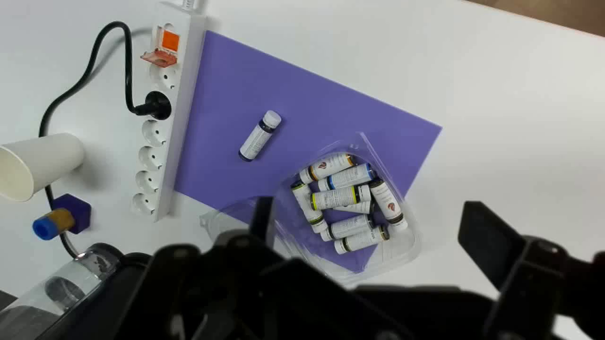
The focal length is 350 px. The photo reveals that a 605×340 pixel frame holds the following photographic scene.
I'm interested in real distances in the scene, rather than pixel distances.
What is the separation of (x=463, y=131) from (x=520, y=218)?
5.62 inches

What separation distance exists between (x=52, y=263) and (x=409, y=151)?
0.745m

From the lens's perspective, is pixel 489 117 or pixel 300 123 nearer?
pixel 489 117

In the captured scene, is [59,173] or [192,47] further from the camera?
[59,173]

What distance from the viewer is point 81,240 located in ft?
2.208

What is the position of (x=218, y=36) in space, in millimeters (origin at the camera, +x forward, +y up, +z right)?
(456, 178, -113)

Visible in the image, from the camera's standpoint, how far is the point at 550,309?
0.266ft

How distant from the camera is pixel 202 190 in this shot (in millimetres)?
556

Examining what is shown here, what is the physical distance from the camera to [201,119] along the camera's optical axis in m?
0.508

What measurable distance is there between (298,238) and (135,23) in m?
0.388

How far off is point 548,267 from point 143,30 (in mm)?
526

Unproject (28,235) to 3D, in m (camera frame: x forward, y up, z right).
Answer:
(0.705, -0.131, -0.561)

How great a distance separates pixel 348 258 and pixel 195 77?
350mm

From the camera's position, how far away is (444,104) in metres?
0.424

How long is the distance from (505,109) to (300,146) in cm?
25.9

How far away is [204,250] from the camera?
0.606 meters

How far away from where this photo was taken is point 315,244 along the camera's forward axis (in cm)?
54.5

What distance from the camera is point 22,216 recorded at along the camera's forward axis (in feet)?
2.250

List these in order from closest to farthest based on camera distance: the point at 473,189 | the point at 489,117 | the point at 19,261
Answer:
the point at 489,117
the point at 473,189
the point at 19,261

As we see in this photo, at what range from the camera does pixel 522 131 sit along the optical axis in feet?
1.367

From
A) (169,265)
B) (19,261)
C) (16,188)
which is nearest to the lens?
(169,265)

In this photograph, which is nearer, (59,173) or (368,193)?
(368,193)

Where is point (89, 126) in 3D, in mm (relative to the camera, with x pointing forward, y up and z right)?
(563, 73, -349)
